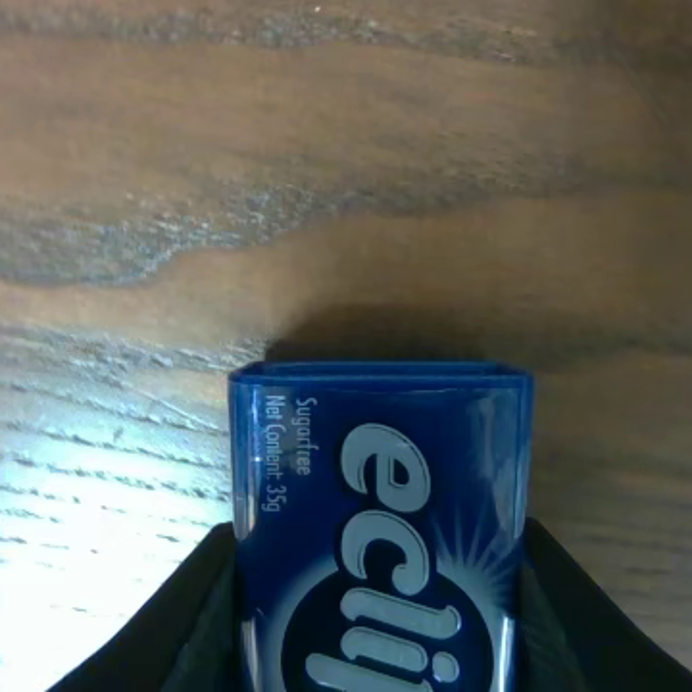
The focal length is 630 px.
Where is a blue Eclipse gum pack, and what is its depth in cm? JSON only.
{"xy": [383, 444], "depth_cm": 7.3}
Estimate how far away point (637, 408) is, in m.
0.097
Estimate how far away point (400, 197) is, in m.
0.095
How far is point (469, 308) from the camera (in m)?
0.096
